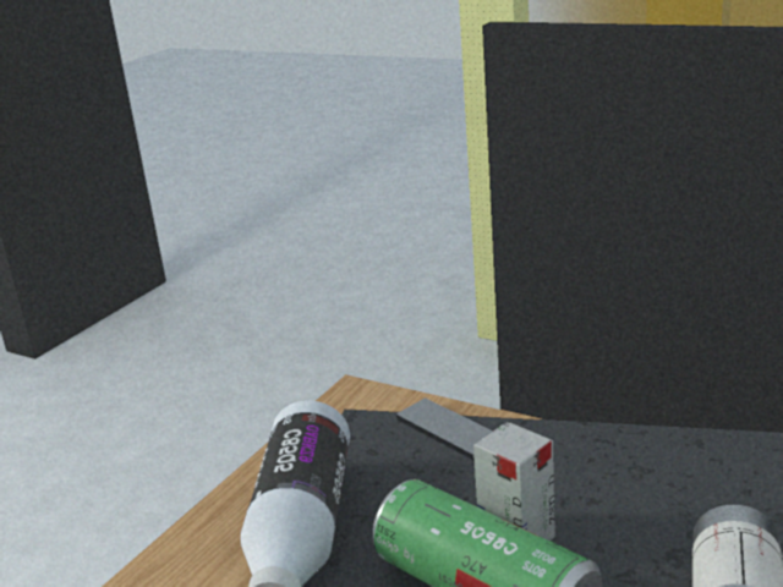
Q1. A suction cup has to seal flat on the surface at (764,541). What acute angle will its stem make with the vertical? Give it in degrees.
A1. 33

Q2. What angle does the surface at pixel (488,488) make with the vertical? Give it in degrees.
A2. 0

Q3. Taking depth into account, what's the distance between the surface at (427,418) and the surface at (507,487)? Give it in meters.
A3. 0.171

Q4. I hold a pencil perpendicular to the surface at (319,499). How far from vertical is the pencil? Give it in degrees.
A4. 50

